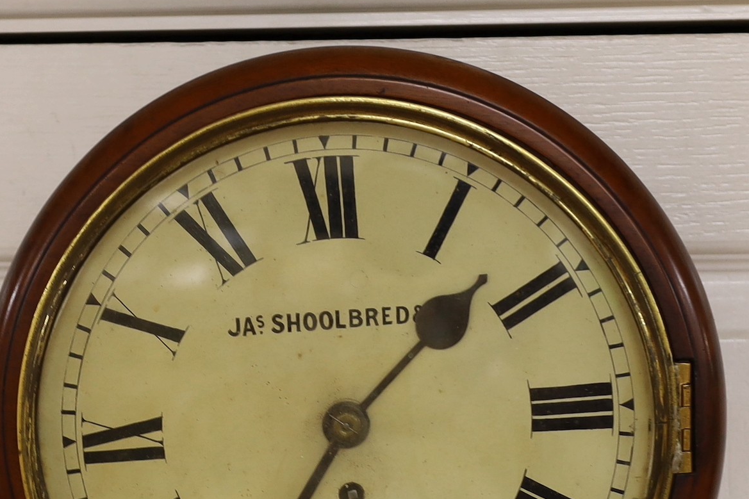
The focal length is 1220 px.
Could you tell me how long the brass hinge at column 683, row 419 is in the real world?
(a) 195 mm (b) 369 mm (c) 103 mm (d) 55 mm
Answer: d
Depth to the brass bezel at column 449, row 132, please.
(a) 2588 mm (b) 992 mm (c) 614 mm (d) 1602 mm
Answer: c
